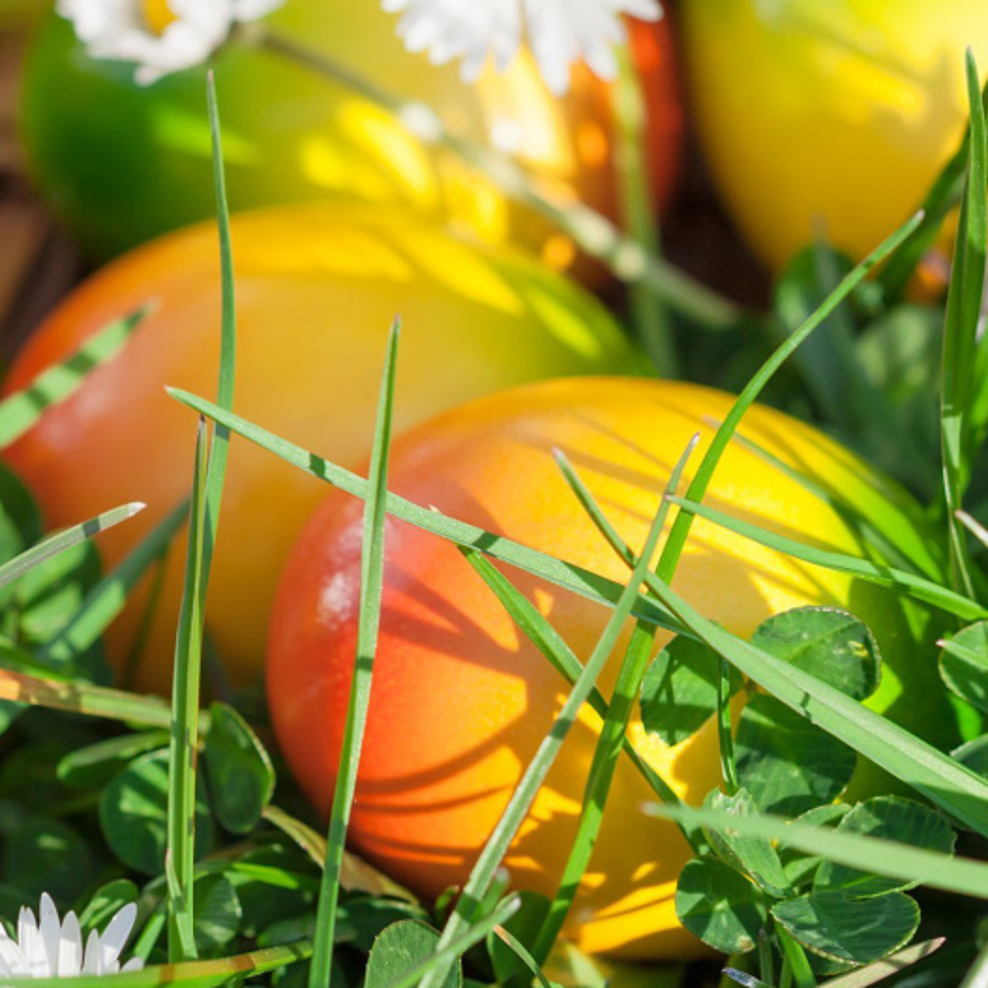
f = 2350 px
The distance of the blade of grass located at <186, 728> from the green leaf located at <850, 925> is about 1.8 inches.
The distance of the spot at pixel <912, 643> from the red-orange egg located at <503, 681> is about 1.2 inches.
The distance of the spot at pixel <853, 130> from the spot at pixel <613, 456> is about 2.8 inches.
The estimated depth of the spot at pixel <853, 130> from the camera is 9.3 inches.
